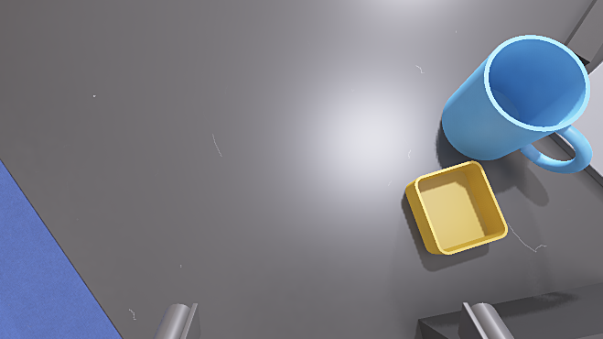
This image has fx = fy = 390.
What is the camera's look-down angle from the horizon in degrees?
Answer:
79 degrees
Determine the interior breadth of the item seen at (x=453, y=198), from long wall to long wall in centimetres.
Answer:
5.4 cm
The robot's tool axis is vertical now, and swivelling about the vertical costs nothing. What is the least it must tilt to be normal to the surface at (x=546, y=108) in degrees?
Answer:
90 degrees
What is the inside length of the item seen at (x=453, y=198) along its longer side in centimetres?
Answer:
6.1 cm
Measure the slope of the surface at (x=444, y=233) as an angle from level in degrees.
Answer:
0 degrees
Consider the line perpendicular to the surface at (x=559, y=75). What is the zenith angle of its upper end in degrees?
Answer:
90 degrees
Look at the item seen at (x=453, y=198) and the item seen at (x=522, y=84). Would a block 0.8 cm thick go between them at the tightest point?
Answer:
yes
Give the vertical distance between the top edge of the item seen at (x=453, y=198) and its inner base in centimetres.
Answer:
3.2 cm
